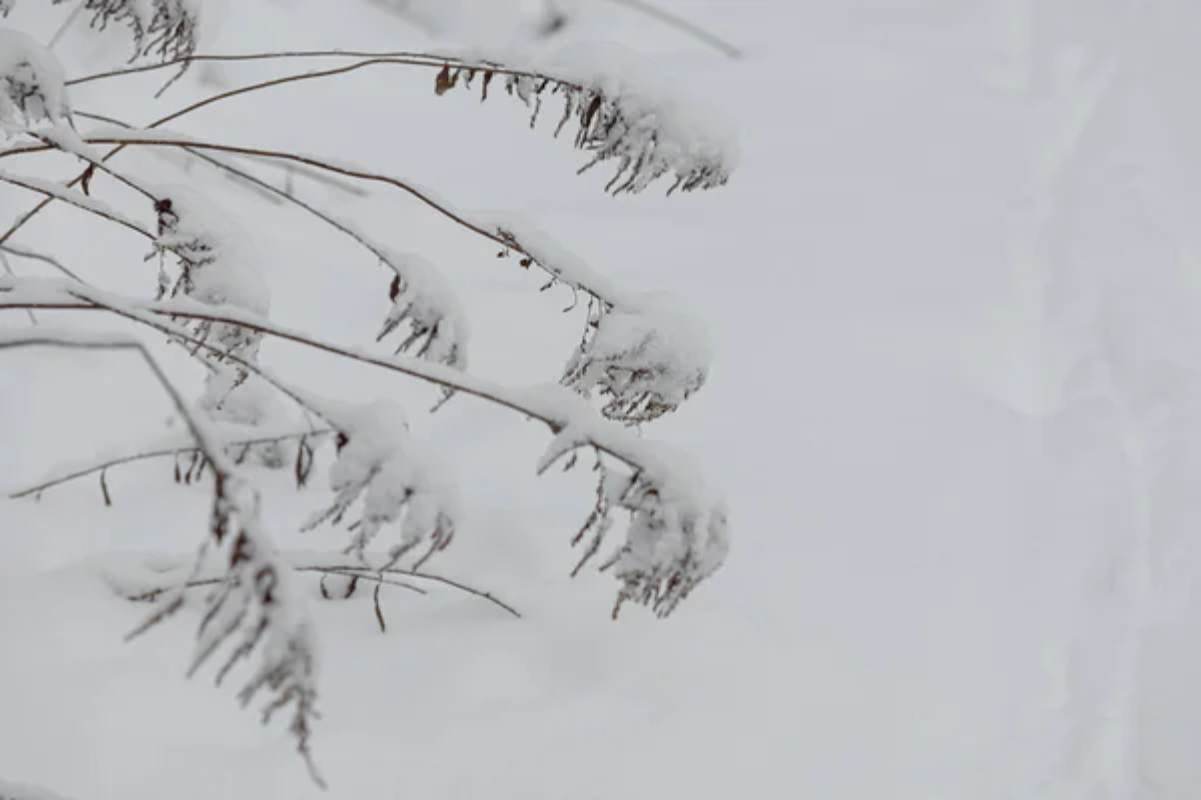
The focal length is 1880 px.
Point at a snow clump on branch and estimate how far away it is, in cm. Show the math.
Location: (615, 117)
Edge pixels: (451, 61), (735, 165)
Apparent span = √((735 - 451)² + (165 - 61)²) = 302 px
True span ≈ 18.7 cm
Distance = focal length · true span / apparent span = 1880 · 18.7 / 302 = 116.4 cm
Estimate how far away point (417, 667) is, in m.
1.244
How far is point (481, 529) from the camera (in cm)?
140.1
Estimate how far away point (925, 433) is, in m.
1.627
